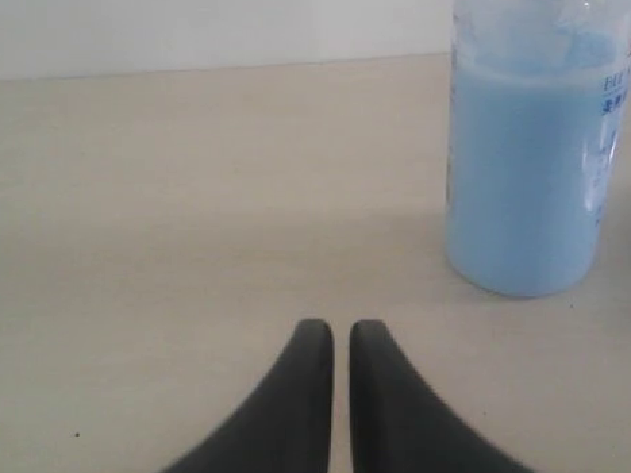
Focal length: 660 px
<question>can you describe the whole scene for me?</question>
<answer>a clear container holding light blue stuff stands on a plain, pale wood-coloured table, with its top cut off by the edge of the photo. two dark gripper fingers reach in from the bottom, and there's a pale wall or background behind the table. most of the tabletop is empty.</answer>
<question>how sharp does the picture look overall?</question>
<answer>a bit soft and blurry</answer>
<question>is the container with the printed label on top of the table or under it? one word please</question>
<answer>on</answer>
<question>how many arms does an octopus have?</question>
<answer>an octopus has eight arms.</answer>
<question>what depth is the bottle at (x=538, y=123) at
I need it in m. No need to be exact.</question>
<answer>about 0.29 m</answer>
<question>how far is the bottle at (x=538, y=123) from point (x=608, y=225) in real life
I need it in m. No need to be exact.</question>
<answer>about 0.15 m</answer>
